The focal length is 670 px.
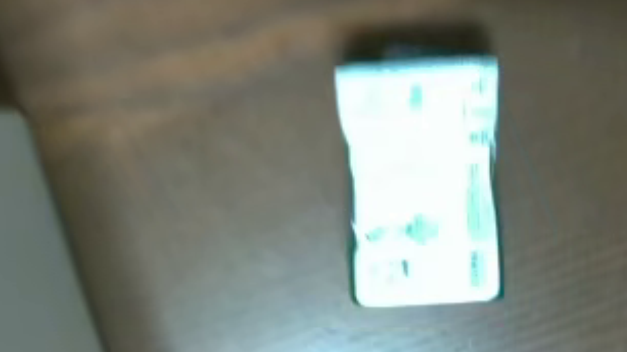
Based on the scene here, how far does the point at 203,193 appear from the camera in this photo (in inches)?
10.63

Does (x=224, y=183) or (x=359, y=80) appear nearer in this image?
(x=359, y=80)

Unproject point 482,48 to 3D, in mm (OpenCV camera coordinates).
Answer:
(66, -49, 255)

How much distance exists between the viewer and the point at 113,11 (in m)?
0.269

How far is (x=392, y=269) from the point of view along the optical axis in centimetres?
23.6

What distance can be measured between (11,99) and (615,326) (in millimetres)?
259

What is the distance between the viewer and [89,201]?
0.902ft

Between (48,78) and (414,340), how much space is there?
18.0 centimetres

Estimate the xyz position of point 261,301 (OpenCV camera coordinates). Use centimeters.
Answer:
(-2.1, 5.1, 27.0)

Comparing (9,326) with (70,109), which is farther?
(70,109)

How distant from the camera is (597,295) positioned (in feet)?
0.841

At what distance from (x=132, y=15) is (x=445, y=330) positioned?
6.94 inches

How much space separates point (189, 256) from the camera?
0.893 ft

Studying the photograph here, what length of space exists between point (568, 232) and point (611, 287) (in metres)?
0.029

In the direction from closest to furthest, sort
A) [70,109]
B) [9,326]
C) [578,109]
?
[9,326]
[578,109]
[70,109]

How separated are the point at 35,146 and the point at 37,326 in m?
0.076

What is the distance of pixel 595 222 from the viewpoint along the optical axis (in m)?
0.255

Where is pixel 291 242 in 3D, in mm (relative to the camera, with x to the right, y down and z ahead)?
(-8, 27, 268)

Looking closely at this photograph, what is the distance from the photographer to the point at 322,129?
263mm

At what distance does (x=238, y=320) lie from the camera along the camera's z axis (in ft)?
0.892

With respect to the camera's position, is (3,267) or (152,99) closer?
(3,267)

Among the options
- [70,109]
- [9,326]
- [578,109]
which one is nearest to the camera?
[9,326]

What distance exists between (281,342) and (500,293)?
91 millimetres
